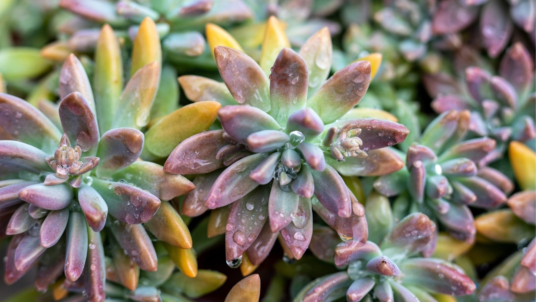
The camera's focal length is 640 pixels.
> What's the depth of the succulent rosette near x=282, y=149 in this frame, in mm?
approx. 211 millimeters
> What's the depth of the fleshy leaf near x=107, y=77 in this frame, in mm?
approx. 241 millimeters
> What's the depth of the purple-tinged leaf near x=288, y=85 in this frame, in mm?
approx. 212 millimeters
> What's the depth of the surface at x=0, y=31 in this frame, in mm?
approx. 303 millimeters
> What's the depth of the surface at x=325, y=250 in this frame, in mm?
approx. 233 millimeters
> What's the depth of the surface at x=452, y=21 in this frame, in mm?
approx. 289 millimeters
